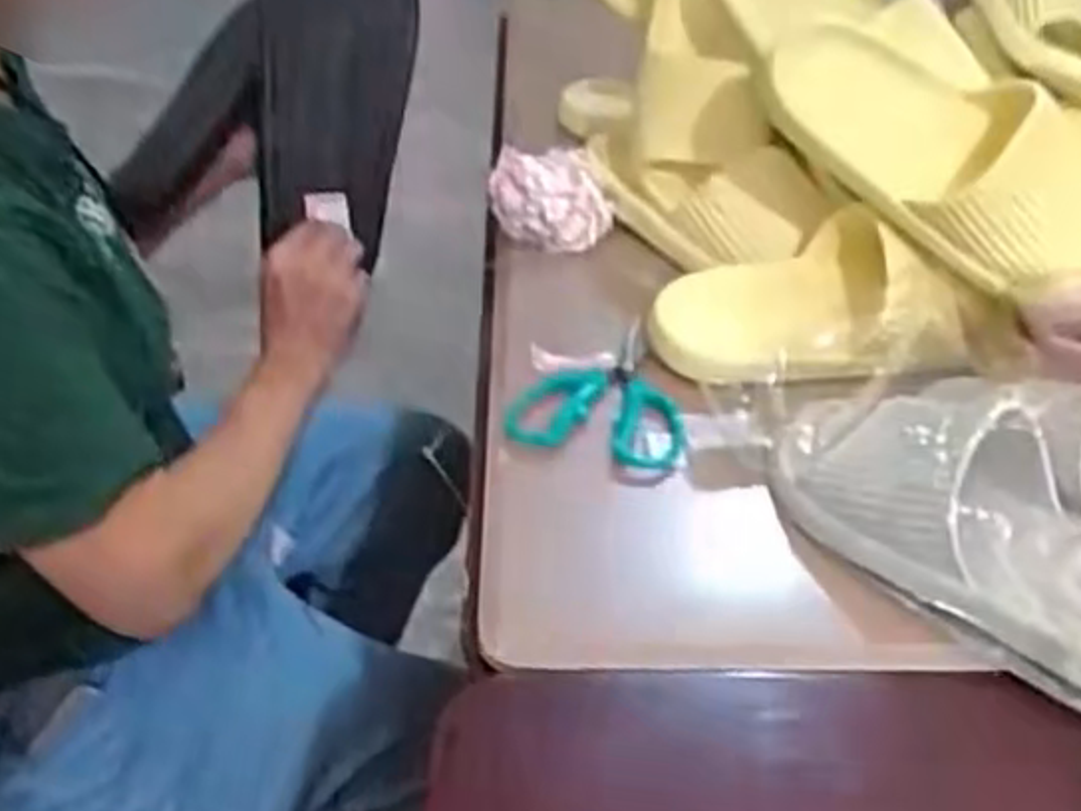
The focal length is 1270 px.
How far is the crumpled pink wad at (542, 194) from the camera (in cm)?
93.2
